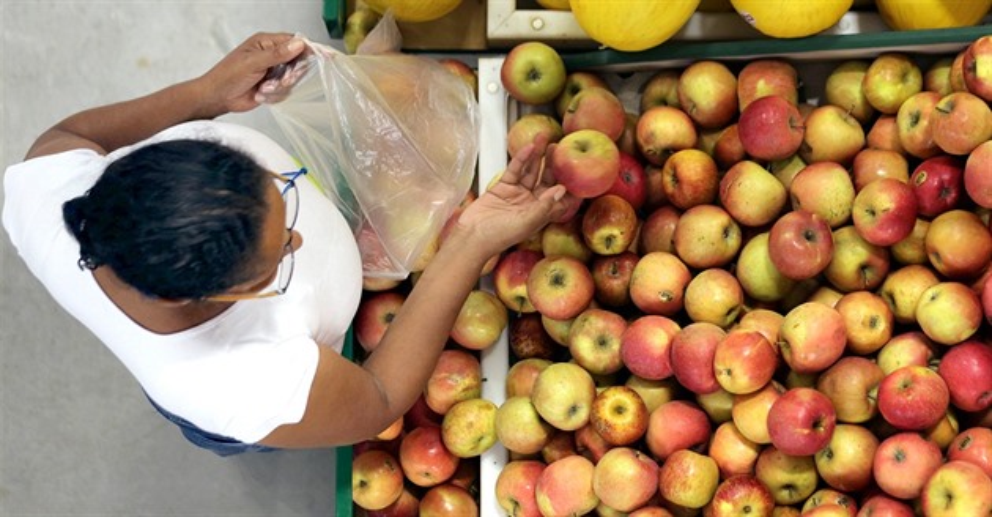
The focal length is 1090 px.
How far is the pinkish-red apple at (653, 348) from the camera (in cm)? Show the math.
Edges: (650, 315), (650, 380)
Real size ≈ 10.6 cm
Size in the image = 380 − 315 = 65 px
Distance = focal length × real size ÷ size in the image = 1090 × 10.6 ÷ 65 = 177.8 cm
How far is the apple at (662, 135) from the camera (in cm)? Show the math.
Edges: (638, 148), (691, 119)
Real size ≈ 10.3 cm
Size in the image = √((691 − 638)² + (148 − 119)²) = 60 px
Distance = focal length × real size ÷ size in the image = 1090 × 10.3 ÷ 60 = 187.1 cm
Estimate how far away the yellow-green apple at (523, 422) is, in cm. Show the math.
Edges: (524, 396), (524, 455)
Real size ≈ 9.8 cm
Size in the image = 455 − 396 = 59 px
Distance = focal length × real size ÷ size in the image = 1090 × 9.8 ÷ 59 = 181.1 cm
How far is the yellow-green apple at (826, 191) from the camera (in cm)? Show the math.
Edges: (789, 193), (855, 193)
Real size ≈ 10.6 cm
Size in the image = 855 − 789 = 66 px
Distance = focal length × real size ÷ size in the image = 1090 × 10.6 ÷ 66 = 175.1 cm
